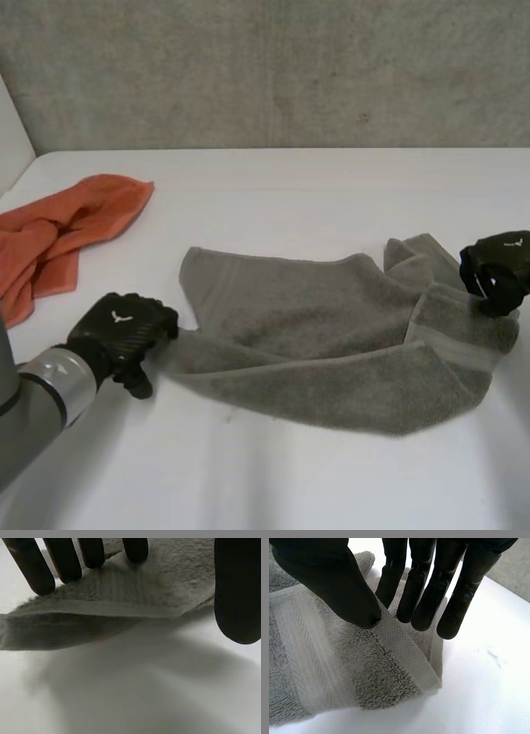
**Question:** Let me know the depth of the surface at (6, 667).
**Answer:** 19.5 centimetres

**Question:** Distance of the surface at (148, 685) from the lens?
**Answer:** 14.6 centimetres

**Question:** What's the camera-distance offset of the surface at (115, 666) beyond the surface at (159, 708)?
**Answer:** 2.4 centimetres

